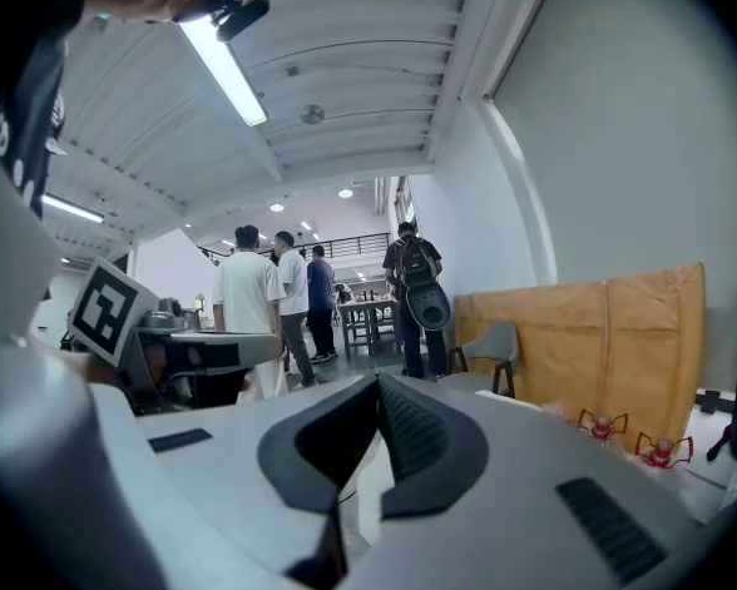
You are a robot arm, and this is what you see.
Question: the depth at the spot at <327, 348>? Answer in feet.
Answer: 8.7

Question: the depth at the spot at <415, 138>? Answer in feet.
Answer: 5.9

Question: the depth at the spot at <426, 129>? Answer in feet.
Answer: 5.4

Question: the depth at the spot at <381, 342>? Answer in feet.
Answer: 8.9

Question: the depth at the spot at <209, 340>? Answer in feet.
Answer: 0.4

